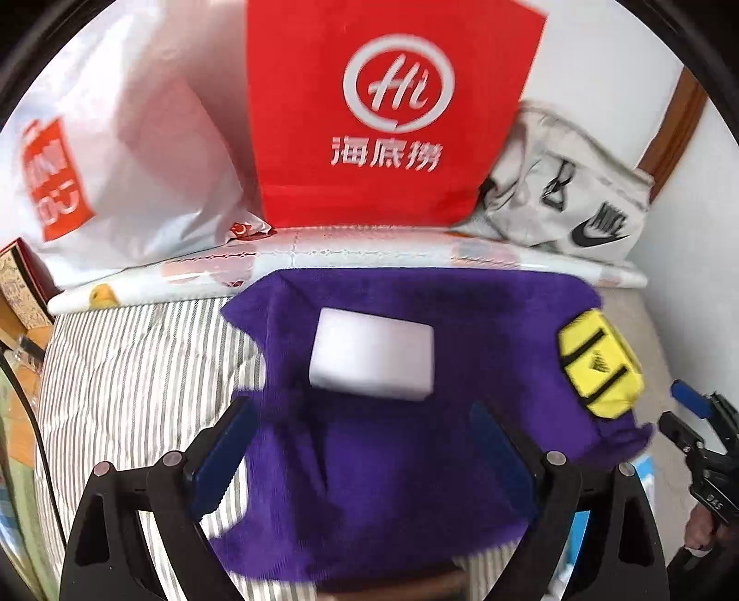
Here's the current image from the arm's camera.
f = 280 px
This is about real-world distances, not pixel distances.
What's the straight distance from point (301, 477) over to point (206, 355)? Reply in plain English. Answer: Approximately 12.4 centimeters.
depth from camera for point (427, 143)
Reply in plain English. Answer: Roughly 20.6 centimeters from the viewpoint.
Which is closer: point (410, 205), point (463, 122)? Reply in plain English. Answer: Point (463, 122), it seems.
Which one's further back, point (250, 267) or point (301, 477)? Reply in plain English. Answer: Point (250, 267) is farther.
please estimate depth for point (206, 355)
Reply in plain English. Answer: It's 20.1 centimeters away.
